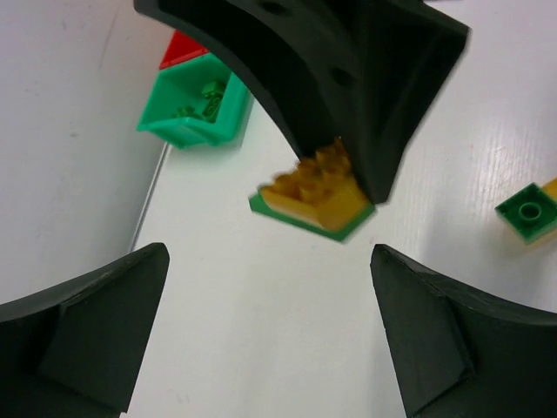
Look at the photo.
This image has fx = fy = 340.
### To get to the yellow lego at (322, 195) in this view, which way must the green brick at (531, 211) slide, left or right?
Left.

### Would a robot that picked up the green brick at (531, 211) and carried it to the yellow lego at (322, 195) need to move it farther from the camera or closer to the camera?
Closer.

